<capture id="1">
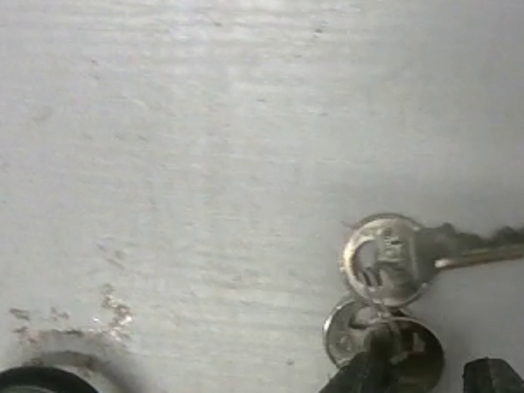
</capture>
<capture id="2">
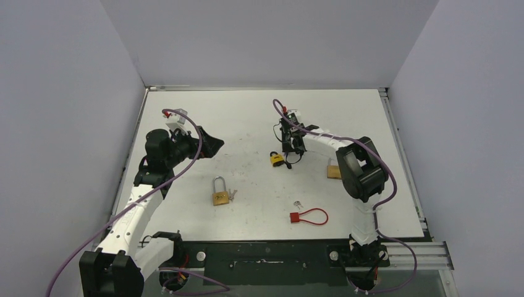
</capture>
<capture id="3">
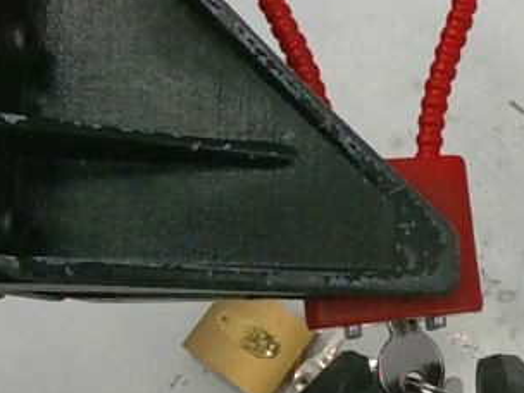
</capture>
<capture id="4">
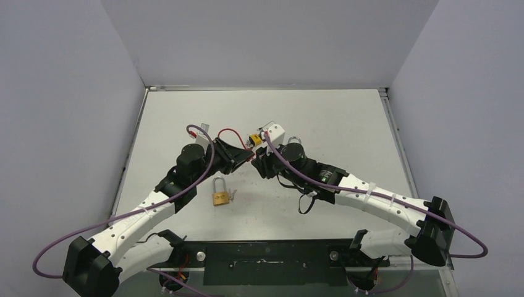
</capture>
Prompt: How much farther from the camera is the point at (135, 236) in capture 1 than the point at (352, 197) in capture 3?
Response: 1.3 in

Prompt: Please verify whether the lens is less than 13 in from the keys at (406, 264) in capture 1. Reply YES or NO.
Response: YES

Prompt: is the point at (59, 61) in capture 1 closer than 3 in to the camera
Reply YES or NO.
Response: NO

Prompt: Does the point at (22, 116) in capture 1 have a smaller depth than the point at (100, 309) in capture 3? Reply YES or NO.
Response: YES

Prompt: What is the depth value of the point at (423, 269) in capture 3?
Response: 5.0 in

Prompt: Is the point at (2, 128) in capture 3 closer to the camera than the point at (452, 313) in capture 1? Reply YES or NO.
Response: YES

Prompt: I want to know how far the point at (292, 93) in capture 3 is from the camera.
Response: 5.2 in

